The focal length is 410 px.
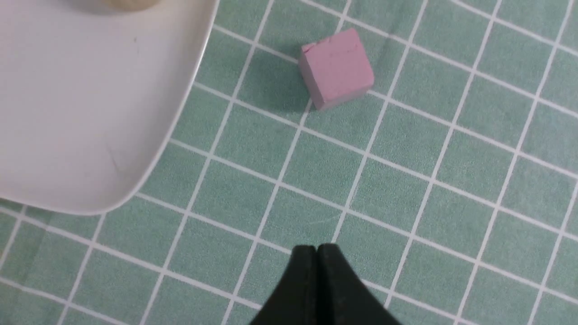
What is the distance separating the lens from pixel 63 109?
0.846 feet

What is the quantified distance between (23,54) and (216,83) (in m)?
0.120

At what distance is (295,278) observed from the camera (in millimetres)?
94

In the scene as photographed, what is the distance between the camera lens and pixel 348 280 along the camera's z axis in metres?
0.093

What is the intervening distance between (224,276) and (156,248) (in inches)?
1.90

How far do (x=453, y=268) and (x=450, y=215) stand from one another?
36mm

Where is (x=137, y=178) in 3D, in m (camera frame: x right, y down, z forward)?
(-0.095, 0.005, 0.243)

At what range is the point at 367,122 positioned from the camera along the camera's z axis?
28.2cm

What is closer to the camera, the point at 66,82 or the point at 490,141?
the point at 66,82

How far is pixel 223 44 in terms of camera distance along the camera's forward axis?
27.7cm

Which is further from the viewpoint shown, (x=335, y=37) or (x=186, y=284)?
(x=186, y=284)

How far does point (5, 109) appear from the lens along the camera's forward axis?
0.258 metres

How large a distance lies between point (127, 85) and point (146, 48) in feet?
0.087

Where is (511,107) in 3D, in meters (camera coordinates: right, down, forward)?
(0.149, -0.044, 0.287)

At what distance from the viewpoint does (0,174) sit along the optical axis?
0.833 feet

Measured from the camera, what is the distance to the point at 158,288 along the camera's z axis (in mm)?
268

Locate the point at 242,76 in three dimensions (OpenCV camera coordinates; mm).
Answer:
(-37, -63, 278)

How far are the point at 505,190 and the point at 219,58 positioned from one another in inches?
8.53

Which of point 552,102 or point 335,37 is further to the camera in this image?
point 552,102

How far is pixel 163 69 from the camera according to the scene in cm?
25.9

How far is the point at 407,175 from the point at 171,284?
17.4 cm
